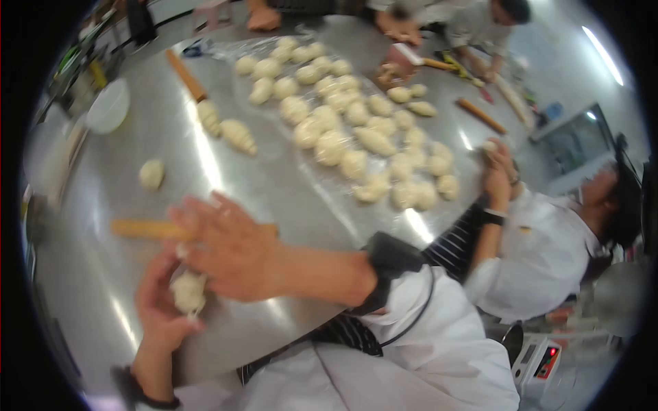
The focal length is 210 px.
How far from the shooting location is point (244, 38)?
40.7cm

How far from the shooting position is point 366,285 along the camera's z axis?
0.778 feet

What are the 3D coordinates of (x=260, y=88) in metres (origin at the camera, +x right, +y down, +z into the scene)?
(-0.139, -0.216, 0.316)

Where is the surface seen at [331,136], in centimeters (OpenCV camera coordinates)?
(-0.9, -11.8, 33.0)

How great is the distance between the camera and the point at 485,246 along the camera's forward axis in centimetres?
42.2

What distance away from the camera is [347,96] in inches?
14.56

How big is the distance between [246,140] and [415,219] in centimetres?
31.7

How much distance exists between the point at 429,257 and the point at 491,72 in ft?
3.564

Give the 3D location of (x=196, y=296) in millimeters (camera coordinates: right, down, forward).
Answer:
(-163, 101, 186)

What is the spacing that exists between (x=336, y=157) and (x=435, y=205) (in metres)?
0.213

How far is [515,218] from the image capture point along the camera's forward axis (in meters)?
0.386

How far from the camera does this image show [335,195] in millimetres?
325

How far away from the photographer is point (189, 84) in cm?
28.1

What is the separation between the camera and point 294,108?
329 mm

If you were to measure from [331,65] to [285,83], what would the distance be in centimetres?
12.8

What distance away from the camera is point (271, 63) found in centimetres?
34.1
